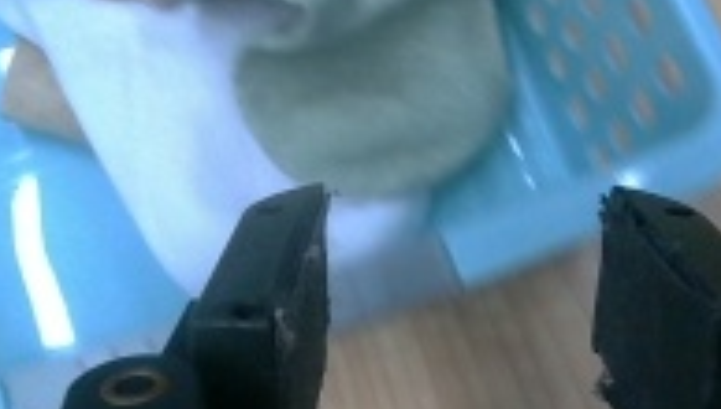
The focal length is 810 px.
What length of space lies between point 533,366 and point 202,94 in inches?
4.48

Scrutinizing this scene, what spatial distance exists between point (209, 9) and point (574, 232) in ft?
0.390

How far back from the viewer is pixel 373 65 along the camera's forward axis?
8.22 inches

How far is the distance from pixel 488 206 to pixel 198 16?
0.312 ft

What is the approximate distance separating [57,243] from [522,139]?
13.6cm

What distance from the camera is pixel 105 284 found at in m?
0.225

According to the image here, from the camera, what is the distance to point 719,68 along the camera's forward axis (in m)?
0.154

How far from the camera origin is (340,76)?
205mm

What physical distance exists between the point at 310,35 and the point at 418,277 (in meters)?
0.068

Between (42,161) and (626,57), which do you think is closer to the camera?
(626,57)

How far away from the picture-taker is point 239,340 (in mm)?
74

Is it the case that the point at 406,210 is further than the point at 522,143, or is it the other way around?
the point at 522,143

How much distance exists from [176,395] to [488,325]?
0.529 ft

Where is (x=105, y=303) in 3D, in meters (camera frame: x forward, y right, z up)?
(0.224, -0.070, -0.027)

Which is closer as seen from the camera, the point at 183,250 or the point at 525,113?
the point at 183,250

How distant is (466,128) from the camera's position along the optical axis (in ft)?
0.700

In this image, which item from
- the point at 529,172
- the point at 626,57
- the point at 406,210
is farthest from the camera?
the point at 529,172

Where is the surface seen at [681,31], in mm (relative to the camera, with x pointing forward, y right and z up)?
(159, 64, 34)

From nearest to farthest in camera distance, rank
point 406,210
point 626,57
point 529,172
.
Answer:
point 626,57, point 406,210, point 529,172

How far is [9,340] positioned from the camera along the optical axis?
22.1cm

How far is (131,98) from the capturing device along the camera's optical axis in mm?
211

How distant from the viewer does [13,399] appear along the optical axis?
0.136m

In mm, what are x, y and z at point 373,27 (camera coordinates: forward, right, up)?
(203, 3, 44)
